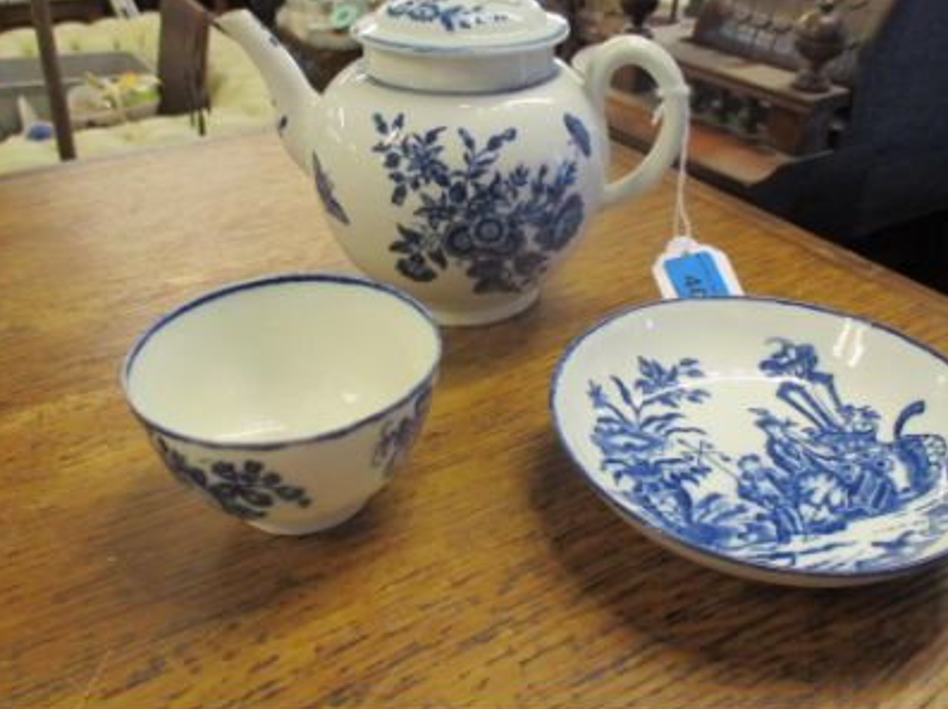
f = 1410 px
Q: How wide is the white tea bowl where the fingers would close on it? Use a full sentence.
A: The estimated width of the white tea bowl is 76 mm.
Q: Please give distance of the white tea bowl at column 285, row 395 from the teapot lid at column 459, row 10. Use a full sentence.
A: Taking depth into account, the white tea bowl at column 285, row 395 and the teapot lid at column 459, row 10 are 134 mm apart.
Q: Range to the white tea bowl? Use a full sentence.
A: Along the camera's viewing axis, the white tea bowl is 434 mm out.
